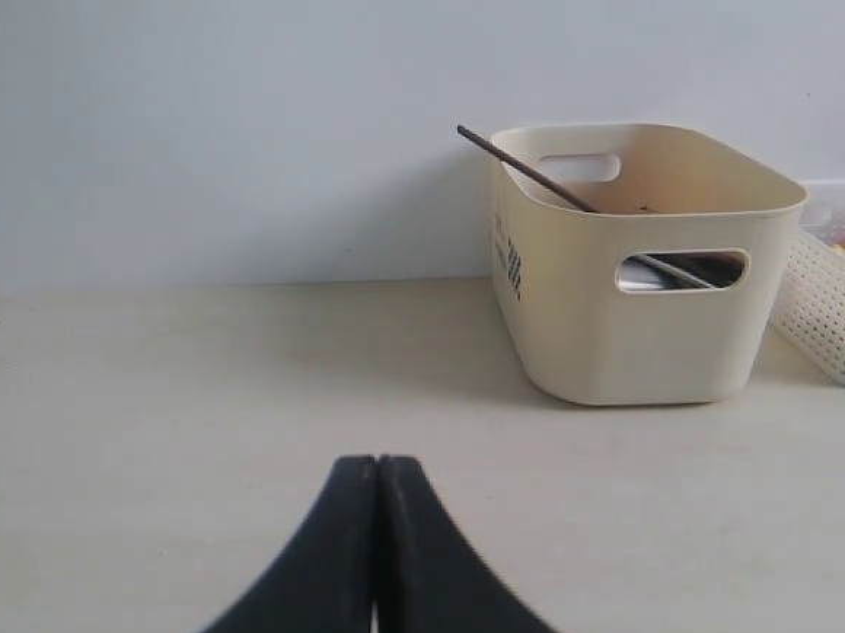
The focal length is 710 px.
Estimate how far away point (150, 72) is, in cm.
60.7
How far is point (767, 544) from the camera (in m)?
0.381
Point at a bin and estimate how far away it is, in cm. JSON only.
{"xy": [634, 312], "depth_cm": 46.0}
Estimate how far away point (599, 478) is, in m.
0.433
